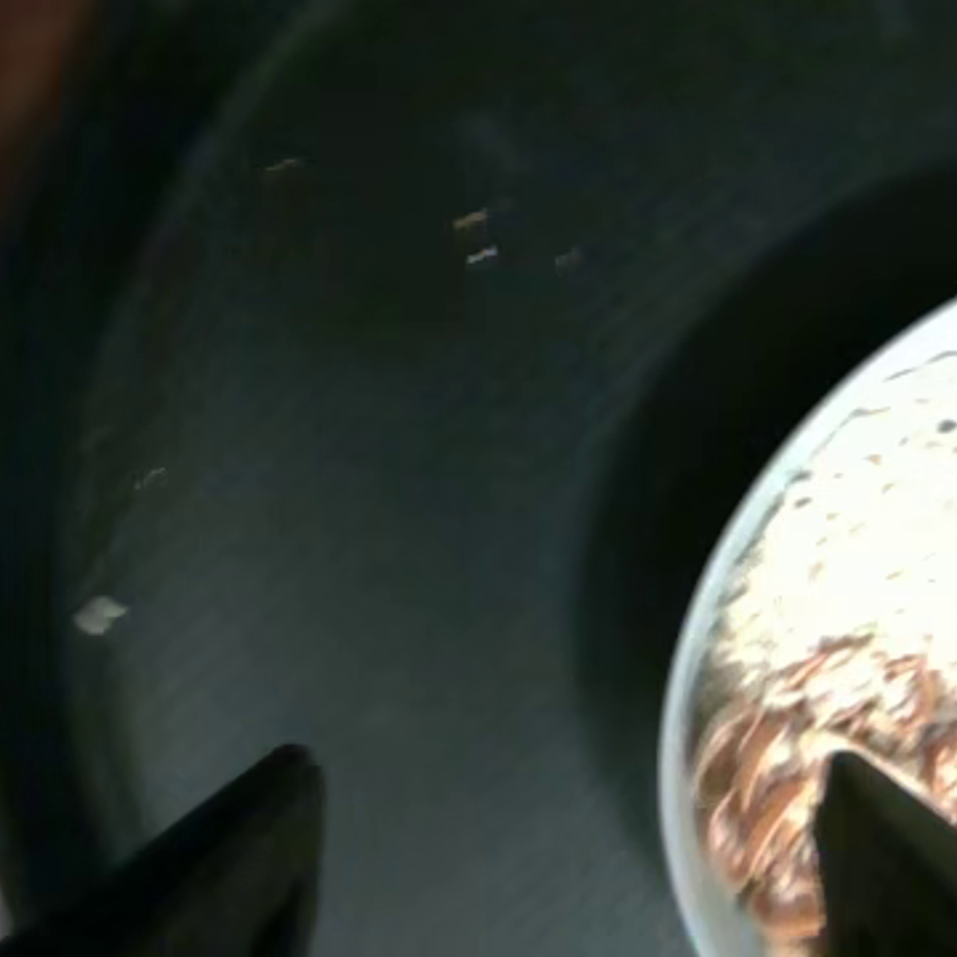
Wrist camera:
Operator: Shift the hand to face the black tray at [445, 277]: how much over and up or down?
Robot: Left: 22 mm, up: 38 mm
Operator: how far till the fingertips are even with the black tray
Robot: 88 mm
